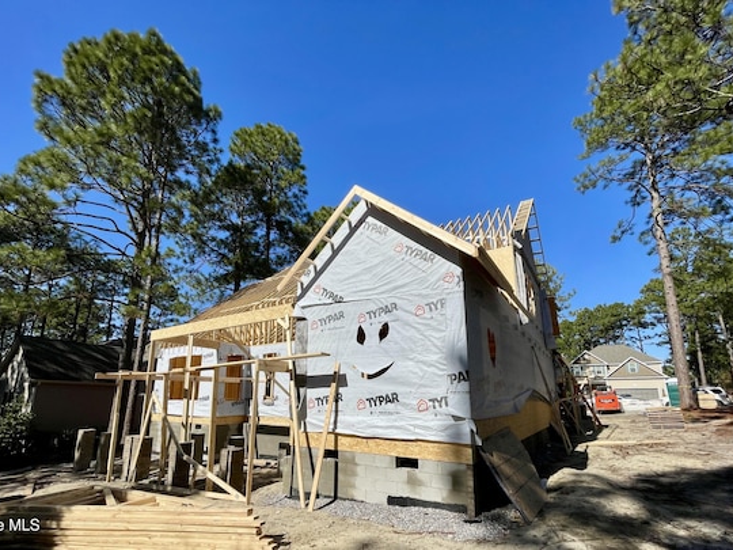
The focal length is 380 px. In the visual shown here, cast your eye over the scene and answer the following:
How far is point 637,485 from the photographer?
8151mm

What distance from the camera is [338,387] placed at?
8.63 meters

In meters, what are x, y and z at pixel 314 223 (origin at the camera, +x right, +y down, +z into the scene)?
(-3.60, -3.53, 26.31)

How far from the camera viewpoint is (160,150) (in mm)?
17040

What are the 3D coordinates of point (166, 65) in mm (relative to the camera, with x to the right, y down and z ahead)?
(-8809, -9182, 16708)

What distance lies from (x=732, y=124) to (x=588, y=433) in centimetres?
1481

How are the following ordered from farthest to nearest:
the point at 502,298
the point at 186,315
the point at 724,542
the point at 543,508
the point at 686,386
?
the point at 686,386, the point at 186,315, the point at 502,298, the point at 543,508, the point at 724,542

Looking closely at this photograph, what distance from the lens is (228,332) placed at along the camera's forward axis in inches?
583

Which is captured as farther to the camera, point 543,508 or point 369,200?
point 369,200

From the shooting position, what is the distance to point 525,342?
12.2 meters

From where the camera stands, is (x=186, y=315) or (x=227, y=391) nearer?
(x=227, y=391)

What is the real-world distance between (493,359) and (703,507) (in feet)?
13.5

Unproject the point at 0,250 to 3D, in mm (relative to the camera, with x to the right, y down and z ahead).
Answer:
(-12640, -839, 12982)

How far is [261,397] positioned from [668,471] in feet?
38.5

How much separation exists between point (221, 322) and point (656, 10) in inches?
638

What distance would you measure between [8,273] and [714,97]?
2395 cm

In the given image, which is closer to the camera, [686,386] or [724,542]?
[724,542]

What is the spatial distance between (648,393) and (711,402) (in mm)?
22296

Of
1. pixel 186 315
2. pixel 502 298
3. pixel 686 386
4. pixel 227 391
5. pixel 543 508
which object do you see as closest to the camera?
pixel 543 508

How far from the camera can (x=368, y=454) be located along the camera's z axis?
7.91 meters

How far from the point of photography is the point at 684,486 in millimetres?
7980

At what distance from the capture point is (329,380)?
8.85 metres

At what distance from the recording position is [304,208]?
26.4 m
